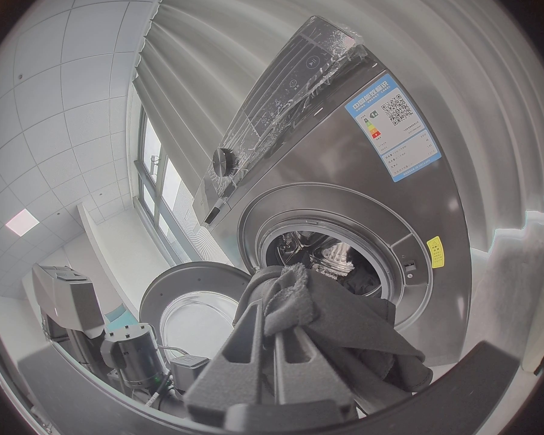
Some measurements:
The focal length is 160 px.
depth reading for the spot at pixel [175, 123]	94 centimeters.
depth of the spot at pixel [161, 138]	108 centimeters.
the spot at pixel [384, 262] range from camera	22 centimeters.
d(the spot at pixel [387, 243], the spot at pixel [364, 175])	11 centimeters.
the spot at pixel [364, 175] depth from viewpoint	18 centimeters.
